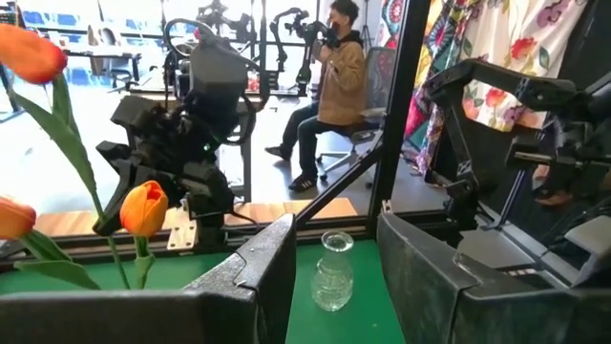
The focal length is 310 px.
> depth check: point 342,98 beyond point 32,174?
no
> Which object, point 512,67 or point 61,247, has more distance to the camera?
point 512,67
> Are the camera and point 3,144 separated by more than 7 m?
no
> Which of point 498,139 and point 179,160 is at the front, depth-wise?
point 179,160
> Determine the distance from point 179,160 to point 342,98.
1.86 m
